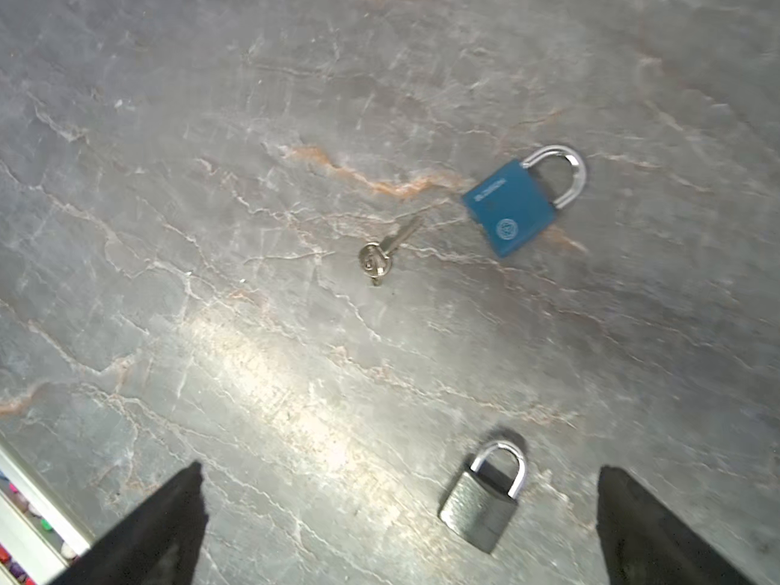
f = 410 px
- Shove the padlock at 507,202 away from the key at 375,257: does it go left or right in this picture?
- right
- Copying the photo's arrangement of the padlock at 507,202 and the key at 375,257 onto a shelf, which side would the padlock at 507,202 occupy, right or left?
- right
